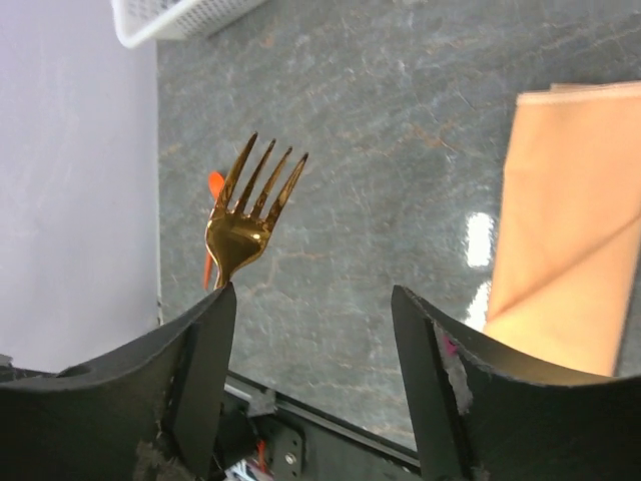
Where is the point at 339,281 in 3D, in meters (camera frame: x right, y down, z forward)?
(0.022, 0.043, 0.428)

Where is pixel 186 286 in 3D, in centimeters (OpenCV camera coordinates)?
(-20.7, 7.0, 61.4)

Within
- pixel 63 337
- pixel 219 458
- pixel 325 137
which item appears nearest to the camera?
pixel 325 137

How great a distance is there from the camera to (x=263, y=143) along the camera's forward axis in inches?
19.24

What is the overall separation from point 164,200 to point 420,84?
1.483 feet

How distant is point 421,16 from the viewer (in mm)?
352

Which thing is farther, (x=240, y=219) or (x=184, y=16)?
(x=184, y=16)

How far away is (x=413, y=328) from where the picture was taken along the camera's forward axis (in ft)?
0.39

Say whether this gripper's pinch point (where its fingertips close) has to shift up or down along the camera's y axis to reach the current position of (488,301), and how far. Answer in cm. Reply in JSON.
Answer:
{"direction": "down", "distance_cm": 2.8}

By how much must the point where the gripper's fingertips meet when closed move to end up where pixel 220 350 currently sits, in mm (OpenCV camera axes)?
(-29, 14, -23)

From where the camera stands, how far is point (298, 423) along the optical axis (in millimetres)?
477

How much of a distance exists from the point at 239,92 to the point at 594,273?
43.7cm

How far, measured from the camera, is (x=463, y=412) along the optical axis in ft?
0.26

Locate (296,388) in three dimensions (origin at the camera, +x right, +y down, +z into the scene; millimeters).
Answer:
(-26, 179, 477)

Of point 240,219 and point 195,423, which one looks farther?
point 240,219

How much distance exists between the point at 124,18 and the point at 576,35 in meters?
0.50

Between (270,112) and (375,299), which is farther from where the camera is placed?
(270,112)

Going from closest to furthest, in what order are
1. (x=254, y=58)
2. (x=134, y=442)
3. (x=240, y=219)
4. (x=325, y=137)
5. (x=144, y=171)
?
(x=134, y=442) → (x=240, y=219) → (x=325, y=137) → (x=254, y=58) → (x=144, y=171)

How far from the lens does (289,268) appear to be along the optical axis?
472 millimetres

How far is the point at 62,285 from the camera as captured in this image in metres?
0.62

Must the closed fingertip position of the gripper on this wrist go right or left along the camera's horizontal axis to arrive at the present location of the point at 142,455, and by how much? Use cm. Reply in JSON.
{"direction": "left", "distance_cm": 3.1}

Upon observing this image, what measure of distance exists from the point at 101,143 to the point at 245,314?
38.3 cm

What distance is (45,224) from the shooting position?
0.59m

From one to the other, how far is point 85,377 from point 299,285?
1.298 feet

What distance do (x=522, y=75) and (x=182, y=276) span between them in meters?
0.52

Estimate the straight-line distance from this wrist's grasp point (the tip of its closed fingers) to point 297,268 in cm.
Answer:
31.6

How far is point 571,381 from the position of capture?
6.2cm
